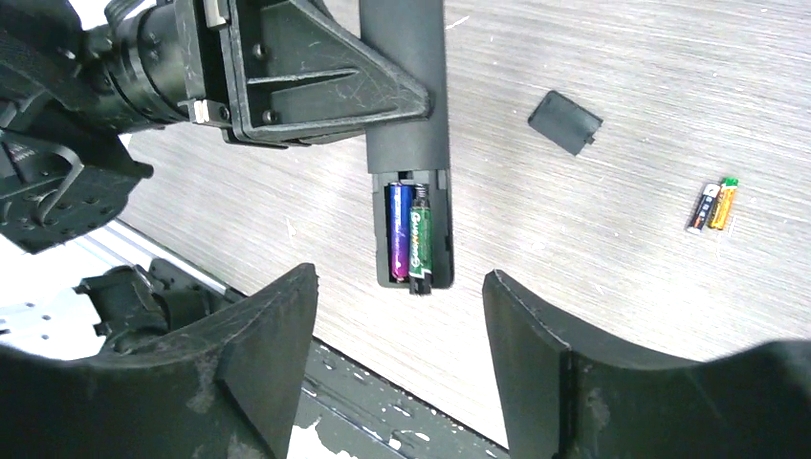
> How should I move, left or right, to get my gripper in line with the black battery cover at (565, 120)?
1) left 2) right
2
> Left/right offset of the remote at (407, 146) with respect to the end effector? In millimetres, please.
right 3 millimetres
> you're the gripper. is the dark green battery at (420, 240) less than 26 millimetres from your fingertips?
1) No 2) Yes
1
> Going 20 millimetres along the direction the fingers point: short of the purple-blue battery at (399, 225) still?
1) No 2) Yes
2
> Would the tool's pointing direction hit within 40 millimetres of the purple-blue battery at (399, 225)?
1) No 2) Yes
2
